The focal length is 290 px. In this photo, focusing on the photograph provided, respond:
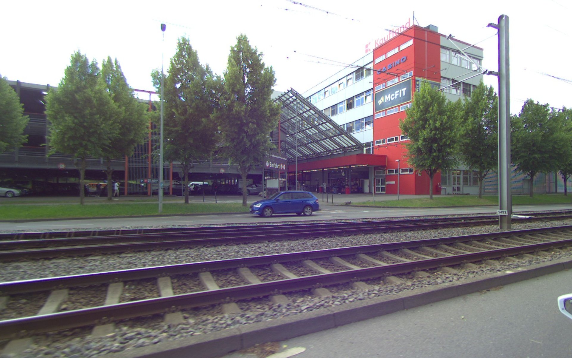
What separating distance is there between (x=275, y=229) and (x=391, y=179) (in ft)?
123

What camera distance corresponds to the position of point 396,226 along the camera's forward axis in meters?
10.0

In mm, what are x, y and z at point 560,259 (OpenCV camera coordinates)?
(4966, 1374, 5341)

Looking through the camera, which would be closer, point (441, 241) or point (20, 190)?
point (441, 241)

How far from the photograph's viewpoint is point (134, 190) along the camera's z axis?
111ft

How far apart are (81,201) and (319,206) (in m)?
16.2

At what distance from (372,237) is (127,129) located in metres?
24.2

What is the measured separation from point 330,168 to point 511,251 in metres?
50.2

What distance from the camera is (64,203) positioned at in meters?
20.1

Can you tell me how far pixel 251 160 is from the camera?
22436 mm

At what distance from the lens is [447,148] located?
93.4ft

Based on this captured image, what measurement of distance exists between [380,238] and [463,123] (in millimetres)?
33062

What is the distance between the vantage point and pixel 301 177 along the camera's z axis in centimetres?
5790

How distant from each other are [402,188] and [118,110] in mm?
35256

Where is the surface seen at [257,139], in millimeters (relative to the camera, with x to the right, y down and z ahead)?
(-2290, -2990, 21899)

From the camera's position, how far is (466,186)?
44764 mm

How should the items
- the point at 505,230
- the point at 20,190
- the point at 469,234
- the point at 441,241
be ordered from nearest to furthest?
the point at 441,241
the point at 469,234
the point at 505,230
the point at 20,190

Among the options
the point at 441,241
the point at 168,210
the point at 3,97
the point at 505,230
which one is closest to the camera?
the point at 441,241

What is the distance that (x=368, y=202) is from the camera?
90.1 feet

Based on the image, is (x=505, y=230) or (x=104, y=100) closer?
(x=505, y=230)

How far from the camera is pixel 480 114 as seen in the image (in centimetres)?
3369

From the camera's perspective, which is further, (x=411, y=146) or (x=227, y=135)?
(x=411, y=146)

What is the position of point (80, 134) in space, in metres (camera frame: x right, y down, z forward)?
(-14.07, -3.02, 19.88)
